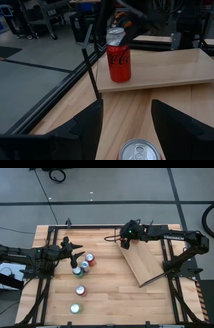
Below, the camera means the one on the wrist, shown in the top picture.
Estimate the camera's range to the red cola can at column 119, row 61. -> 40.3 cm.
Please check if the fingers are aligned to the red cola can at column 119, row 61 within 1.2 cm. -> No.
